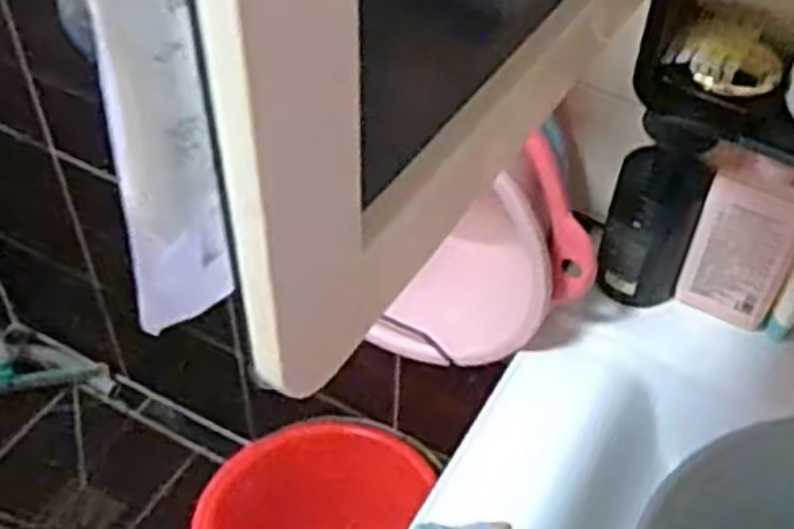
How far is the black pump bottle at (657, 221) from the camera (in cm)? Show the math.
Edges: (686, 118), (622, 305)
Real span ≈ 18.7 cm
Span in pixels = √((686 − 622)² + (305 − 118)²) = 198 px
Focal length ≈ 950 px
Distance from the camera = focal length × real span ÷ span in pixels = 950 × 18.7 ÷ 198 = 89.7 cm
